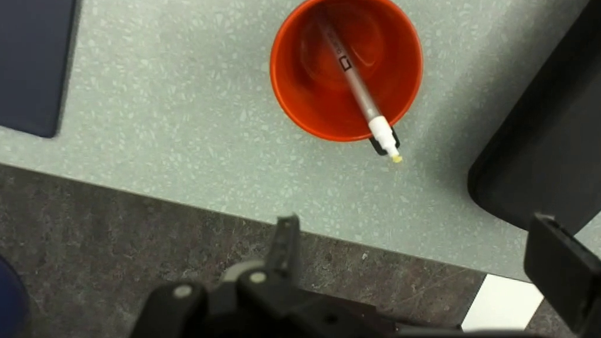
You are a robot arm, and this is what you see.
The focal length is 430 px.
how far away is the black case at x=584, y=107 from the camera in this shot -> 28.2 centimeters.
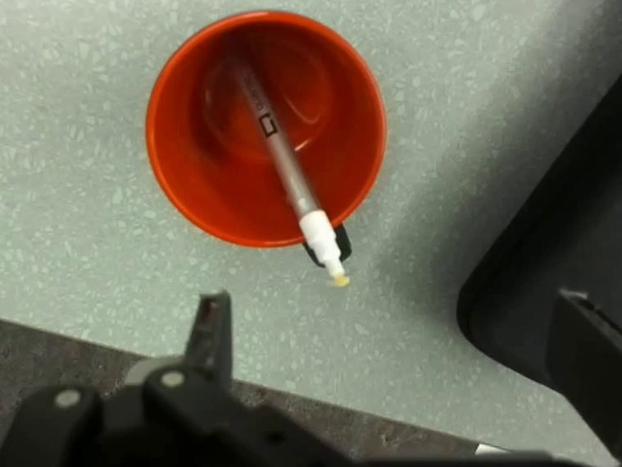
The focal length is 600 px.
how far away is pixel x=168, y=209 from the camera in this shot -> 32.0 centimeters.
